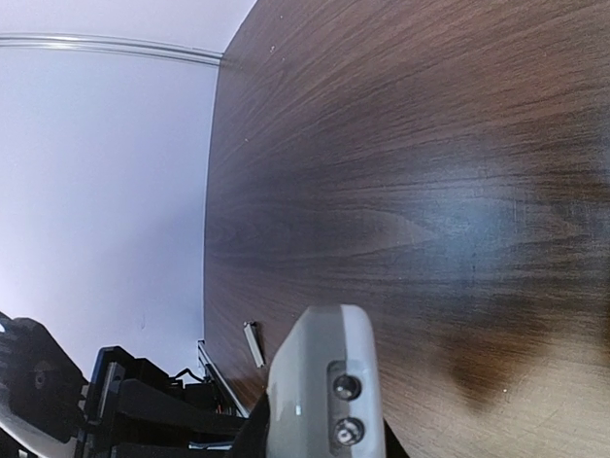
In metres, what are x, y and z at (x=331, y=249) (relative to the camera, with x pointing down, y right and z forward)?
(0.016, 0.022, 0.265)

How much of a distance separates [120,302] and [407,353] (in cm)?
69.8

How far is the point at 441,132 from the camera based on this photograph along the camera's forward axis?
17.0cm

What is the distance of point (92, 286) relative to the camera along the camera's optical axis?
641mm

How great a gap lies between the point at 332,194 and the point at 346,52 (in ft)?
0.411

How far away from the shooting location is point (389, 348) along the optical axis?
20.0 centimetres

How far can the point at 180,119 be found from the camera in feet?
2.422

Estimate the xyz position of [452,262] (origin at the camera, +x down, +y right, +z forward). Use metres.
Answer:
(0.018, 0.078, 0.162)

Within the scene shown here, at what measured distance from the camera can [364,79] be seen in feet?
0.763

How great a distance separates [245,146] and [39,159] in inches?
20.89

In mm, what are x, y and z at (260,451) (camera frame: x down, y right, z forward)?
(50, -10, 62)

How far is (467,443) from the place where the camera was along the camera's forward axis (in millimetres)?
137

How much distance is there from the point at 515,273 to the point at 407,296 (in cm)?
7.3

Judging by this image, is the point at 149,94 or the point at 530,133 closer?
the point at 530,133

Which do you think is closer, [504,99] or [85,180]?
[504,99]

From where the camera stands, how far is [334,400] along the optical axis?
0.173ft

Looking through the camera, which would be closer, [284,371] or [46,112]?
[284,371]

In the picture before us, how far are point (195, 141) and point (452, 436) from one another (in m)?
0.776

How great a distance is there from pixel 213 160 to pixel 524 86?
63.2 centimetres

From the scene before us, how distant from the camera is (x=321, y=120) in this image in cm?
28.8

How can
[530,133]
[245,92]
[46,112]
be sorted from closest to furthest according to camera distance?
[530,133] → [245,92] → [46,112]

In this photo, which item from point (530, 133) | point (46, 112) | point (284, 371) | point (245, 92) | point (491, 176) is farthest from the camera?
point (46, 112)

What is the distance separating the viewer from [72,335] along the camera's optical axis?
24.12 inches
